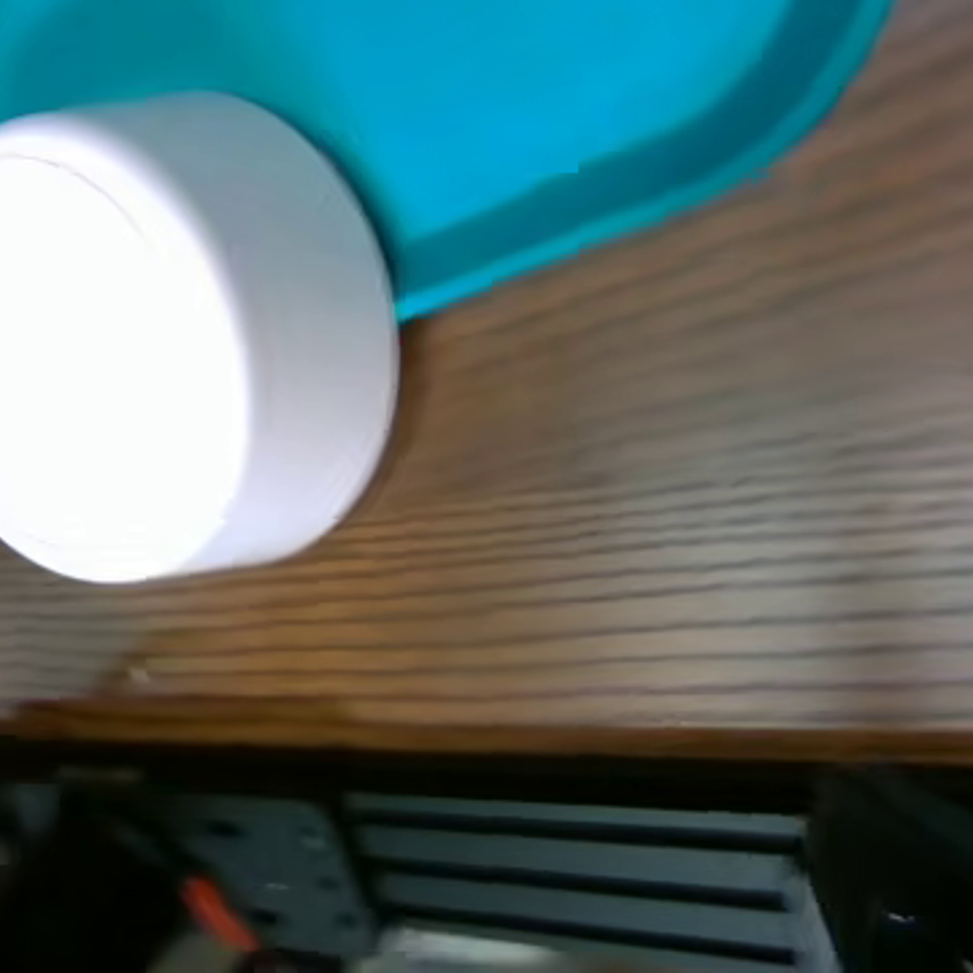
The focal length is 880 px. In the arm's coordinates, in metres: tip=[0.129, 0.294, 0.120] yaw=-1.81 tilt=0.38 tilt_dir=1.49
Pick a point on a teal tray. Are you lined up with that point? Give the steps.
Teal tray: pixel (528, 122)
Spot straight below the gripper: (612, 385)
Offset right in the image: about -0.023 m
Offset up in the image: about 0.056 m
Image right, in the arm's axes = (cos(yaw), sin(yaw)) = (cos(-1.81), sin(-1.81)) = (-0.237, -0.972)
Image up, in the arm's axes = (-sin(yaw), cos(yaw)) = (0.972, -0.237)
Move = offset right * image right + offset up * image up = -0.023 * (-0.237, -0.972) + 0.056 * (0.972, -0.237) = (0.060, 0.009) m
New position = tip + move = (0.129, 0.294) + (0.060, 0.009) = (0.189, 0.303) m
Distance to move = sqrt(0.060^2 + 0.009^2) = 0.061 m
Lined up (within 0.02 m)? 0.061 >= 0.02, so no
